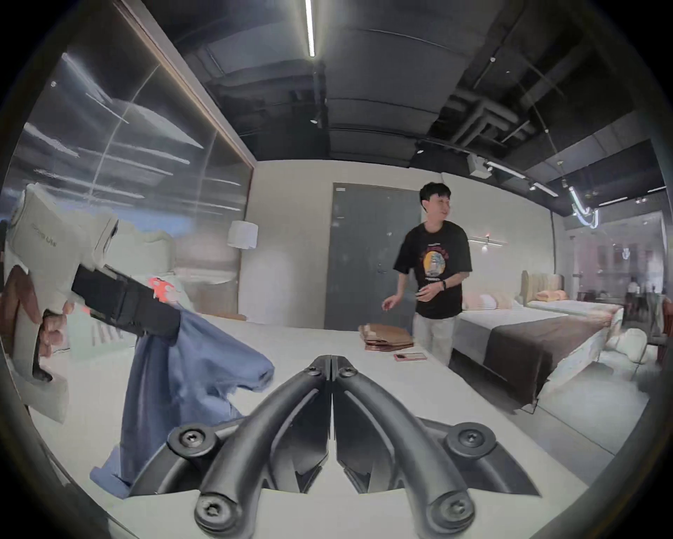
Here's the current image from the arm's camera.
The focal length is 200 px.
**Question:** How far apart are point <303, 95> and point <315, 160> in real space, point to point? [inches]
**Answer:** approx. 45.5 in

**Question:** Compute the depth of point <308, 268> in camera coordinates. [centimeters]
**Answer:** approx. 293.0 cm

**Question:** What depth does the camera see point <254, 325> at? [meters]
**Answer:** approx. 1.259 m

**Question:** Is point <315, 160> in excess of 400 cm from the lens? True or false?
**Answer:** false

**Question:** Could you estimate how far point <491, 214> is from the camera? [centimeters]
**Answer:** approx. 295.6 cm

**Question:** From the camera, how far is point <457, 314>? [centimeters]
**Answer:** approx. 121.4 cm

